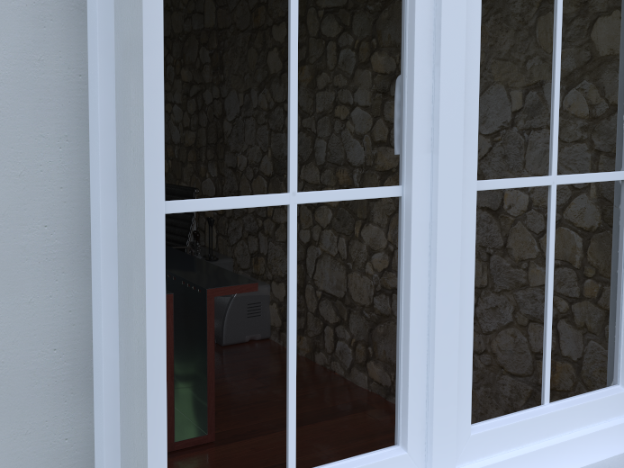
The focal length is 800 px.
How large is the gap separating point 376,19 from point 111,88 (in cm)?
308

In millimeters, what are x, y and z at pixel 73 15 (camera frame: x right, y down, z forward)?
(-418, -381, 1354)

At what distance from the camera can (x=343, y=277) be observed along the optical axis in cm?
461

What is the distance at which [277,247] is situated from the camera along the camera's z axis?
5.21m

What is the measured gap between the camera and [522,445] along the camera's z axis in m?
1.97

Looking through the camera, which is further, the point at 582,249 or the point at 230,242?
the point at 230,242

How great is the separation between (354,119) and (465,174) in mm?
2694

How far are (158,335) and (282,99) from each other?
377 cm

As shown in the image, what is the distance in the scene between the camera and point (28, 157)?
1.35 meters

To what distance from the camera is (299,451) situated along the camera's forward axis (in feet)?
12.2

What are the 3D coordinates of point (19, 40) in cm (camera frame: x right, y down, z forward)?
(-50, -33, 131)

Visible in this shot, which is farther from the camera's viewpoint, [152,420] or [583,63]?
[583,63]

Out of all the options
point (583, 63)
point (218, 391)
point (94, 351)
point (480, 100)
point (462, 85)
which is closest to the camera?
point (94, 351)

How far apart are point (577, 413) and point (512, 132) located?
1651mm

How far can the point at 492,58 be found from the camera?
3.49 meters

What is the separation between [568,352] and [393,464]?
70.4 inches

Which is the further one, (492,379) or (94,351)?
(492,379)

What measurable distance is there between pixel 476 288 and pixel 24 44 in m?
2.77

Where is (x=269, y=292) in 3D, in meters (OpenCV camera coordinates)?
(-0.28, 0.38, 5.34)

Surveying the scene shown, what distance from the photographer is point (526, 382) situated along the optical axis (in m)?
3.53

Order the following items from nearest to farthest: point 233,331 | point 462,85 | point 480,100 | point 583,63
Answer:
point 462,85
point 583,63
point 480,100
point 233,331

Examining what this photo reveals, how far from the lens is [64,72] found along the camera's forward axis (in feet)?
4.46

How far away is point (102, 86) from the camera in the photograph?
1.26m
